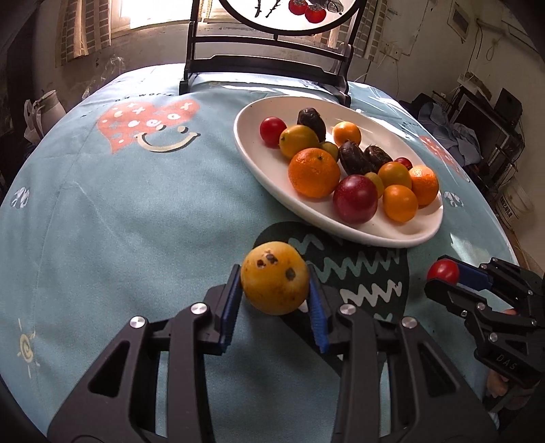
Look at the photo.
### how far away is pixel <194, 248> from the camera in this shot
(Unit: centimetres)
13.9 centimetres, roughly.

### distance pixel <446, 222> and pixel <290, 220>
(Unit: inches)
Roughly 8.8 inches.

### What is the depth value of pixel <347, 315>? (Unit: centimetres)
It's roughly 7.4 centimetres from the lens.

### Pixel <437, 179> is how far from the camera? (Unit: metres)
Estimated at 0.266 metres.

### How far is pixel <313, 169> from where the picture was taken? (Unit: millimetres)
Depth: 161 millimetres.

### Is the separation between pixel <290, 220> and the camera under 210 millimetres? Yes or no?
yes

